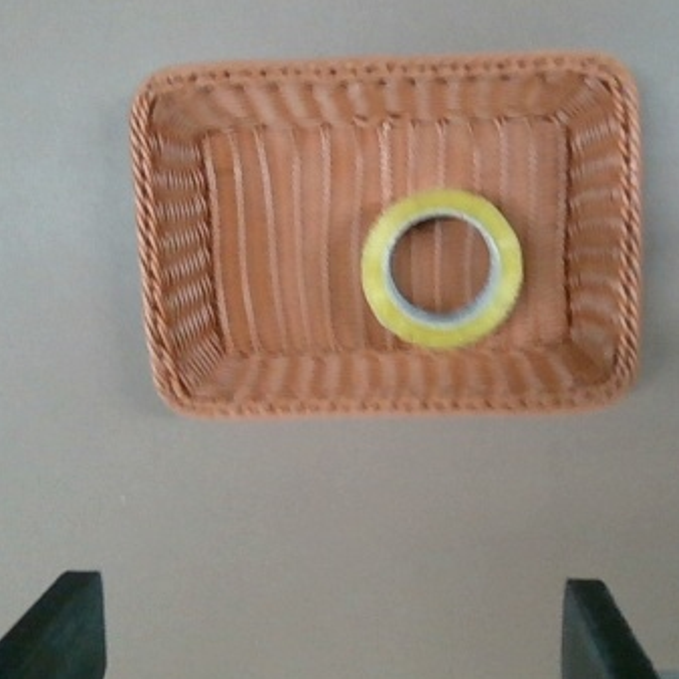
fingertips to the tape near 434,329, full move in tool frame pls
To get to the tape near 434,329: 5 cm right, 2 cm up and 42 cm forward.
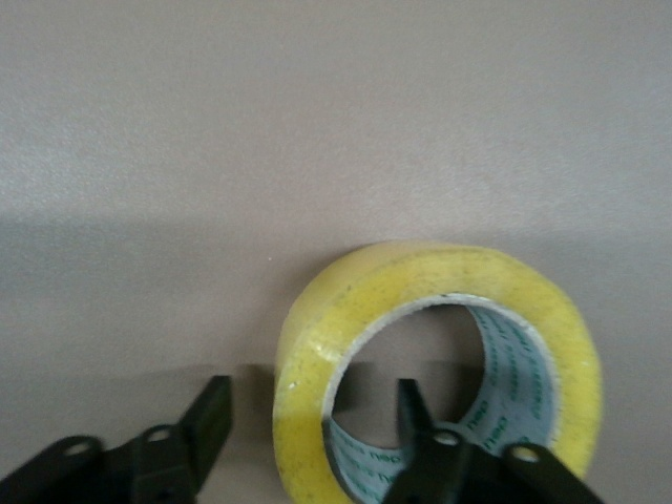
fingertips to the tape near 540,394, full move in tool frame pls
To get to the tape near 540,394: 8 cm right, 2 cm up and 2 cm back.
